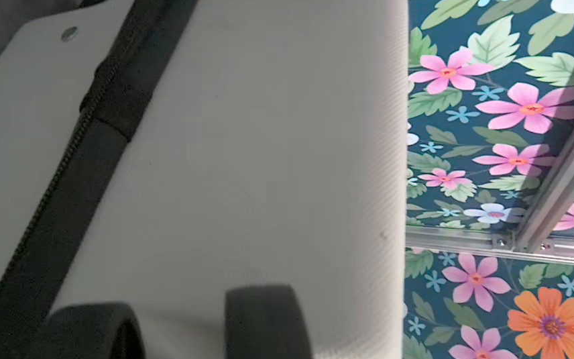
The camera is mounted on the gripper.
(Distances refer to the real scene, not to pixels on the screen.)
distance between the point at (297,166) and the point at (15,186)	11 cm
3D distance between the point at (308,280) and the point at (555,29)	42 cm
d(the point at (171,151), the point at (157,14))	7 cm
